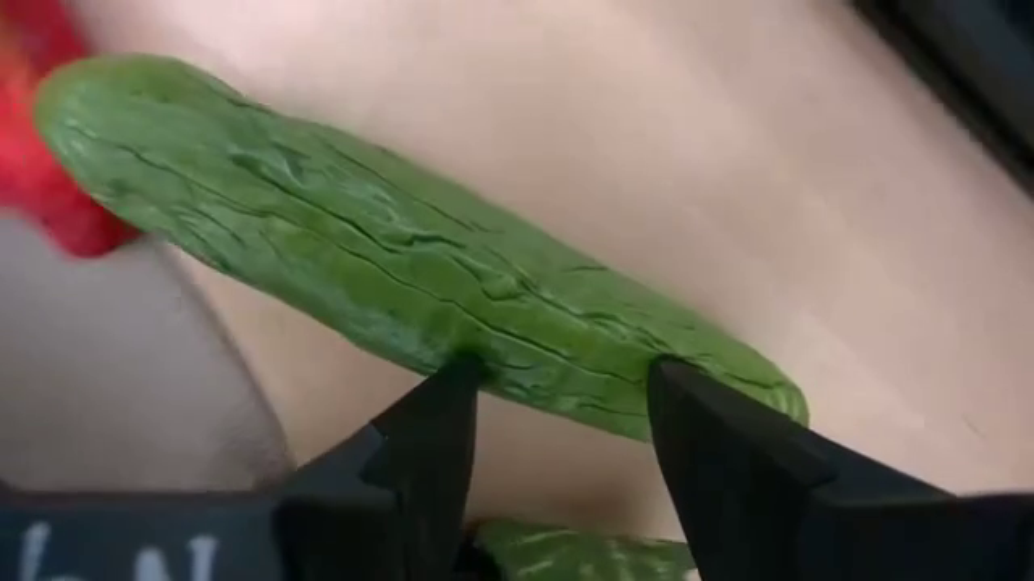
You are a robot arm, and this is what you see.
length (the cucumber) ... 4.8 inches
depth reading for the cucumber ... 3.8 inches
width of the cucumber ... 1.5 inches
